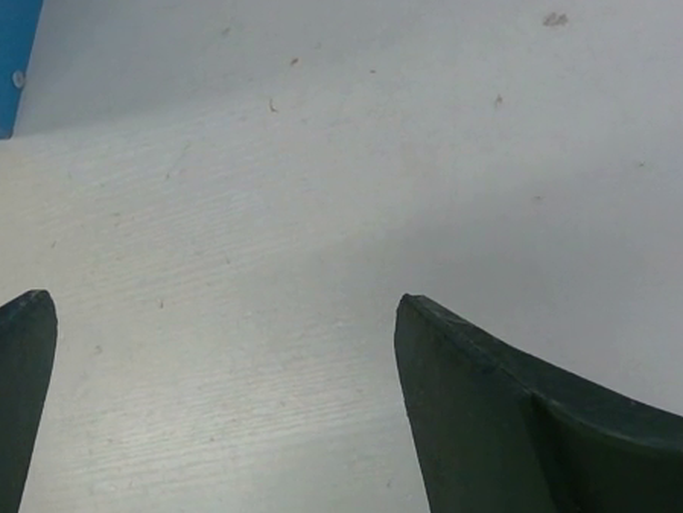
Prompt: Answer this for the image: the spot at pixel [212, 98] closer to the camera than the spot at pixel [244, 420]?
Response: no

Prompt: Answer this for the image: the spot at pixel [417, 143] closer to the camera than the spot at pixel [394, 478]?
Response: no

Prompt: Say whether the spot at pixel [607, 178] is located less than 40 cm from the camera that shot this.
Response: yes

